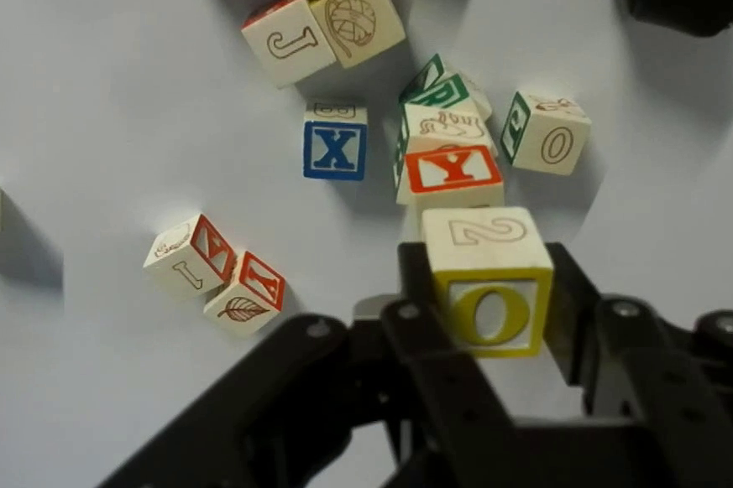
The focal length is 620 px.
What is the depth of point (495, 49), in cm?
29.0
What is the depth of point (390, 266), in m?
0.354
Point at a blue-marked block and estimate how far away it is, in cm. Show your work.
Location: (337, 140)
Endpoints: (303, 149), (365, 152)
Size in the image = sqrt((365 - 303)^2 + (152 - 149)^2) = 62 px
Physical size: about 2.9 cm
Depth = focal length * physical size / size in the image = 620 * 2.9 / 62 = 29.0 cm
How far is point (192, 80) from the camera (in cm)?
29.5
